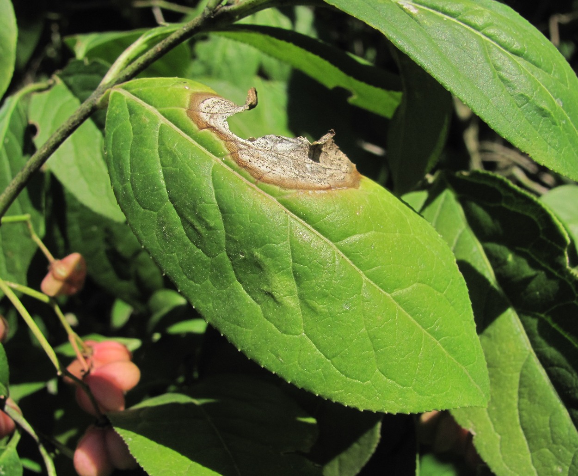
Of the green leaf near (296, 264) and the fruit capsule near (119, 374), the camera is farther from the fruit capsule.
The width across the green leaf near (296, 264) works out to 34mm.
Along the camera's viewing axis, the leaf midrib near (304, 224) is 133mm out.
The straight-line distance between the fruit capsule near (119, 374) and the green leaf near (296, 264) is 60mm.
